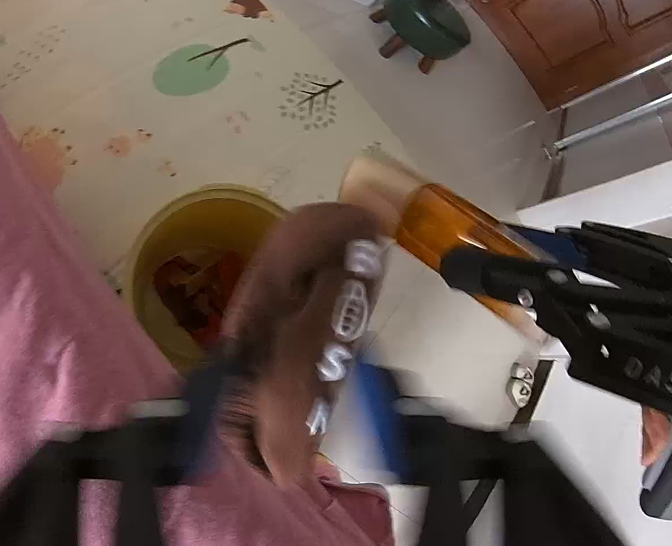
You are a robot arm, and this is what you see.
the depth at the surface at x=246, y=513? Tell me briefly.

Roughly 0.175 m.

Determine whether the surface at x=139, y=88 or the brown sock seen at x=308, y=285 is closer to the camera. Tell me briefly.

That's the brown sock seen at x=308, y=285.

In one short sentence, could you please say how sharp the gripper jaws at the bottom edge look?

The jaws at the bottom edge look very blurry.

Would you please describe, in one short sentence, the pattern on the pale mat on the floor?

The mat is printed with trees and small animal figures.

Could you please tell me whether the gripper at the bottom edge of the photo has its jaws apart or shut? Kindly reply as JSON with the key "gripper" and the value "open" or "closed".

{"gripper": "open"}

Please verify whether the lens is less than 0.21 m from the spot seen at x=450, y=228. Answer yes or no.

Yes.

